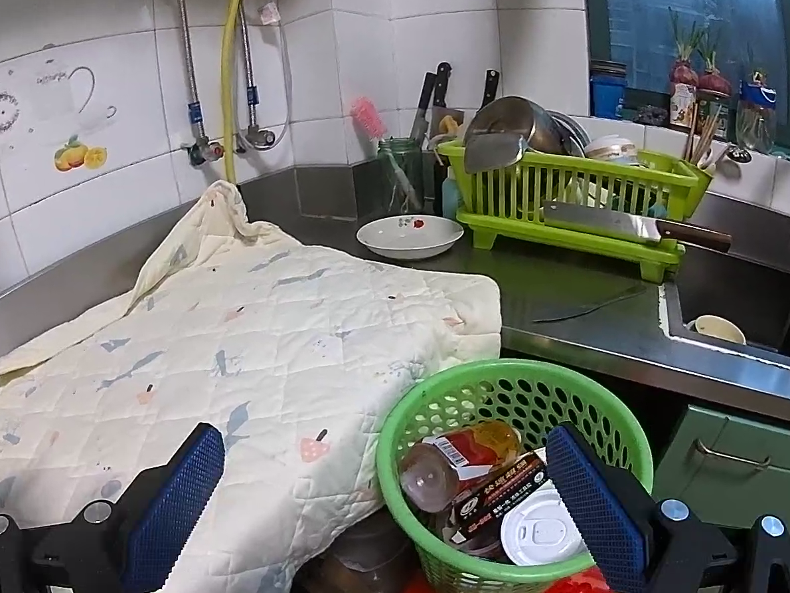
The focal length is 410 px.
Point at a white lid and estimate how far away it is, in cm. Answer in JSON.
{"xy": [540, 534], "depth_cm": 33.6}
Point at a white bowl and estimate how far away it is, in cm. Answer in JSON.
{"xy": [384, 233], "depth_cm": 72.9}
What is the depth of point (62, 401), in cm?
37.5
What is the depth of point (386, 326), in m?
0.470
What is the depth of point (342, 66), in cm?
74.2
